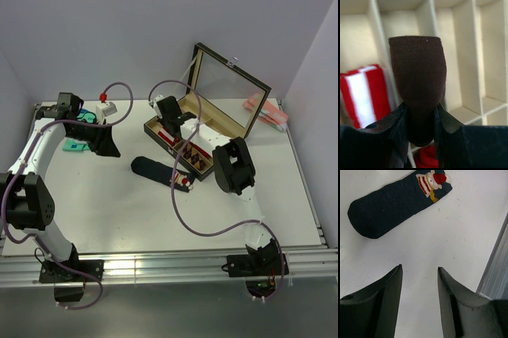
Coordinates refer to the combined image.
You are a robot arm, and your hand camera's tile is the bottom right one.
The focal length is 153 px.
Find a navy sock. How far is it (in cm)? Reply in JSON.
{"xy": [395, 200], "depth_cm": 31.6}
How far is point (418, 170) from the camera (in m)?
0.341
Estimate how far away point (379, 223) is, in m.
0.305
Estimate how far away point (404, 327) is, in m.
0.338
